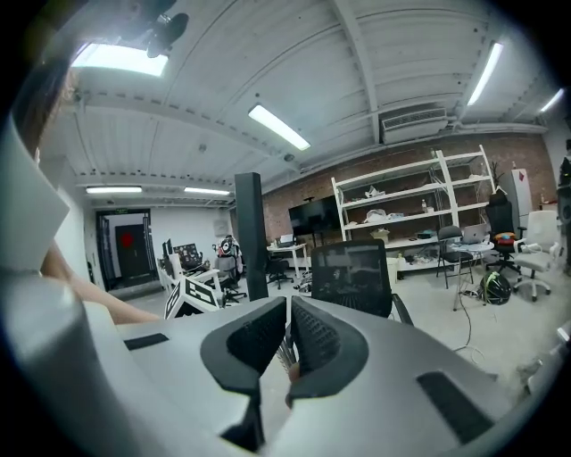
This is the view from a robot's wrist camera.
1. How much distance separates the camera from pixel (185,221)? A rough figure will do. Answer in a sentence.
Pixel (185,221) lies at roughly 4.48 metres from the camera.
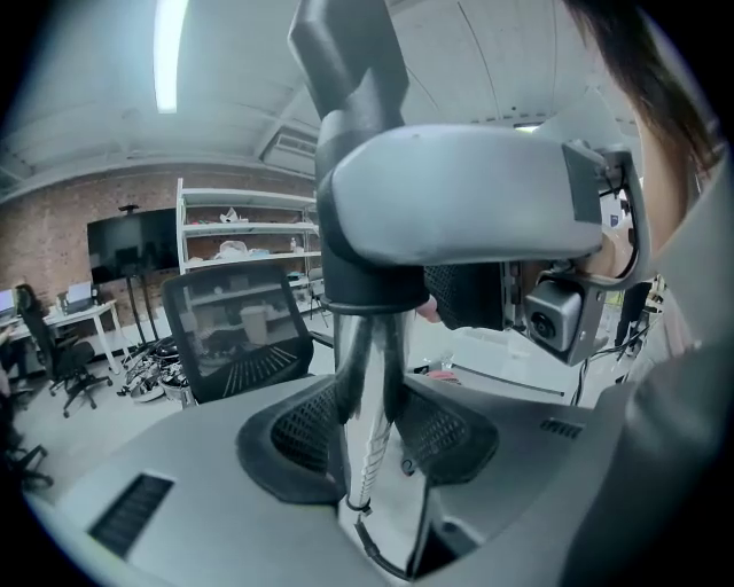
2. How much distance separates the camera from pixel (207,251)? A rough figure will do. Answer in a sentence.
Pixel (207,251) lies at roughly 1.95 metres from the camera.
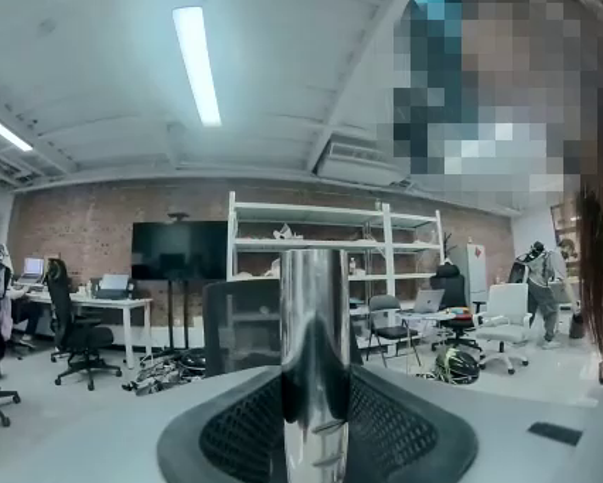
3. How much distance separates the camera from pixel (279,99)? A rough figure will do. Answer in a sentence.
Pixel (279,99) lies at roughly 2.32 metres from the camera.
